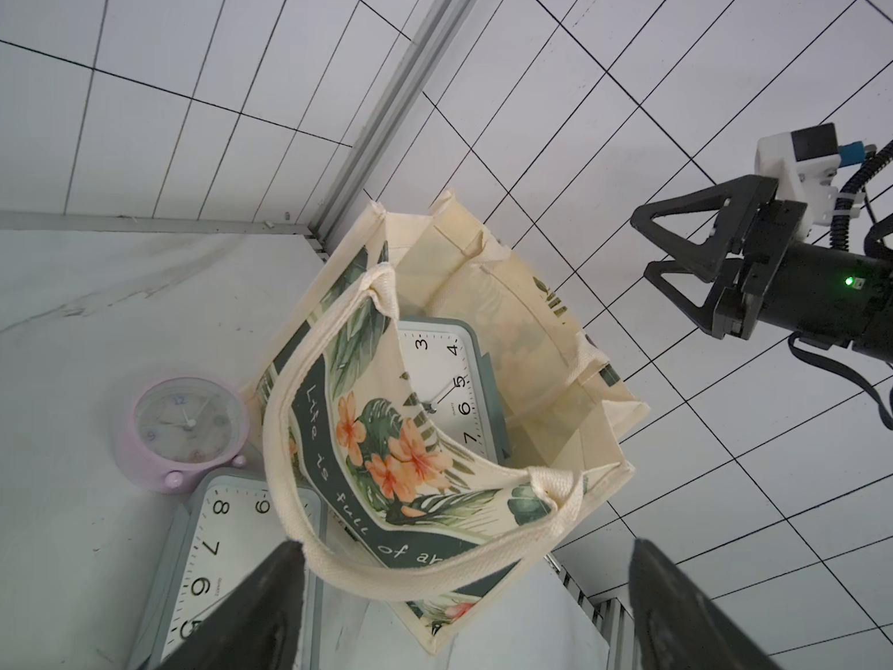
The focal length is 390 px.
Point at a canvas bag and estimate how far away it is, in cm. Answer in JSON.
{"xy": [451, 521], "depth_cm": 21.8}
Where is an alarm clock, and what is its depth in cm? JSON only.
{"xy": [185, 423], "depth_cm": 30.0}
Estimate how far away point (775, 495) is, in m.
0.45
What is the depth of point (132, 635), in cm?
23.7
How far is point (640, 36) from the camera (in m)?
0.43
